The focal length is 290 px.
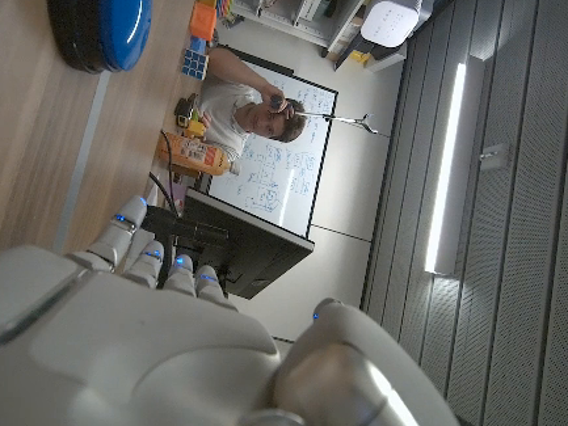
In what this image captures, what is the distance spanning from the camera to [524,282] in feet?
4.749

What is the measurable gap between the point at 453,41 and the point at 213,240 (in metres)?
2.386

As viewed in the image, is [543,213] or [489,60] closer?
[543,213]

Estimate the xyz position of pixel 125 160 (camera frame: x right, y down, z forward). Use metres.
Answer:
(-0.198, -0.061, 0.337)

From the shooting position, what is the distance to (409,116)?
7.995ft

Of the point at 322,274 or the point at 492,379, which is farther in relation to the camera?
the point at 322,274

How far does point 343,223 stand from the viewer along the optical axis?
244.9 centimetres

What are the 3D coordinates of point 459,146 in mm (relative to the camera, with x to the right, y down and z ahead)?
(990, -353, 1871)

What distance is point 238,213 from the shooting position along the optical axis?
29.50 inches

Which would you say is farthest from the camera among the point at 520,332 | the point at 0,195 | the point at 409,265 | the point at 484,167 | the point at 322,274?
the point at 322,274

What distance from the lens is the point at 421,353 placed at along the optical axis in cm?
181.8

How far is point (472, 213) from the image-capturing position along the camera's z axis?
176.5cm

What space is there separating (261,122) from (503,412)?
157.1 cm

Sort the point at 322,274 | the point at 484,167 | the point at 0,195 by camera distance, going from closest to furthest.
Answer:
the point at 0,195 < the point at 484,167 < the point at 322,274

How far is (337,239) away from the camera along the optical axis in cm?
243.4

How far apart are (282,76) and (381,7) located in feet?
2.191

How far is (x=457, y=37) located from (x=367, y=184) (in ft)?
3.455

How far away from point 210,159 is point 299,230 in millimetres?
1439

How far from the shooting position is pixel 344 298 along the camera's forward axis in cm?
242.2

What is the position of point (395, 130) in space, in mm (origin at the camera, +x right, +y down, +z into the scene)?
(872, -614, 2540)

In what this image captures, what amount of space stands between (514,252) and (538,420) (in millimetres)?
625

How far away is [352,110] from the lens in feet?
8.057
